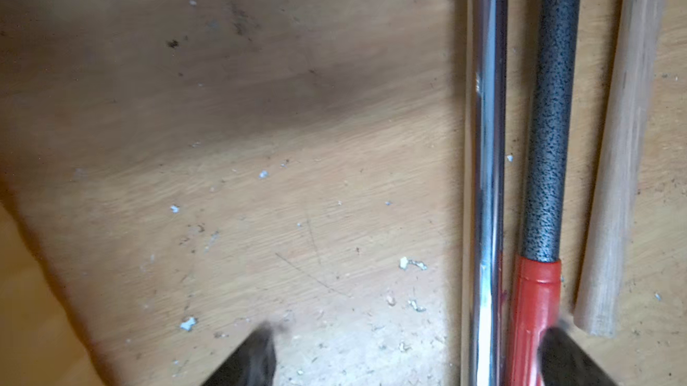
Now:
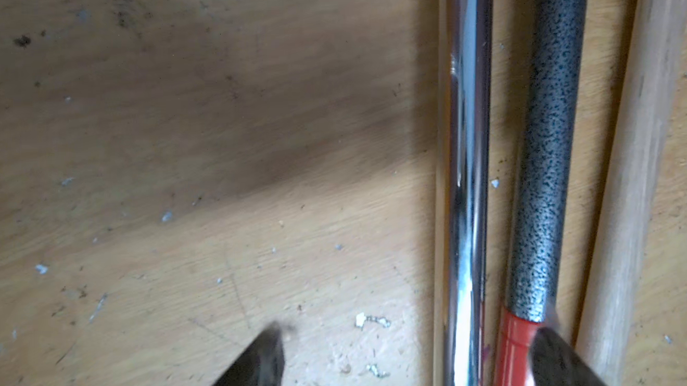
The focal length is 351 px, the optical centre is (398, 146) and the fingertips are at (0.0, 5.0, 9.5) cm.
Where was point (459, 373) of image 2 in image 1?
[482, 318]
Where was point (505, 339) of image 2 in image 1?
[519, 279]
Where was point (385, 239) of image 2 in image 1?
[424, 198]
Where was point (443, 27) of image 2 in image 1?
[470, 37]
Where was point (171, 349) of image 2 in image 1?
[262, 277]
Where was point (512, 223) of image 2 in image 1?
[523, 187]
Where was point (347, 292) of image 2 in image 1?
[394, 239]
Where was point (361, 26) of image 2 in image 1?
[407, 35]
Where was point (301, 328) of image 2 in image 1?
[358, 266]
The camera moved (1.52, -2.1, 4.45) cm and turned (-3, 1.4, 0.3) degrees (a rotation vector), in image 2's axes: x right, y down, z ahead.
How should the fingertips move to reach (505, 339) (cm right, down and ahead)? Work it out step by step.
Match in image 1: (519, 279)
Lens distortion: small
With the camera's turn undone = (519, 279) rotated by (3, -1.4, -0.3) degrees = (508, 257)
Disparity in y = 257 - 339 = -82 px
Pixels from centre = 257 - 146 = 111 px
Depth = (focal length * move down - pixels from centre * move ahead) / disparity = (351 * (-2.1) - 111 * 4.45) / (-82) = (-737.1 - 493.95) / (-82) = -1231.05 / (-82) = 15.0 cm
Right of the camera: about 4.6 cm
Down from the camera: about 7.7 cm
Offset = (right, down, depth) - fingertips = (4.6, 7.7, 15.0) - (0.0, 5.0, 9.5) = (4.6, 2.7, 5.5) cm
Would the fingertips close on that exact spot? no
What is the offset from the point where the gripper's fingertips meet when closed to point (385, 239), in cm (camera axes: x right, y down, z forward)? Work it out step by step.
Match in image 1: (424, 198)
Lens distortion: small
With the camera's turn undone = (424, 198) rotated by (3, -1.4, -0.3) degrees = (415, 179)
Disparity in y = 179 - 239 = -60 px
Pixels from centre = 179 - 146 = 33 px
Depth = (focal length * move down - pixels from centre * move ahead) / disparity = (351 * (-2.1) - 33 * 4.45) / (-60) = (-737.1 - 146.85) / (-60) = -883.95 / (-60) = 14.7 cm
Right of the camera: about -0.5 cm
Down from the camera: about 3.6 cm
Offset = (right, down, depth) - fingertips = (-0.5, 3.6, 14.7) - (0.0, 5.0, 9.5) = (-0.5, -1.4, 5.2) cm
Would the fingertips close on that exact spot? no
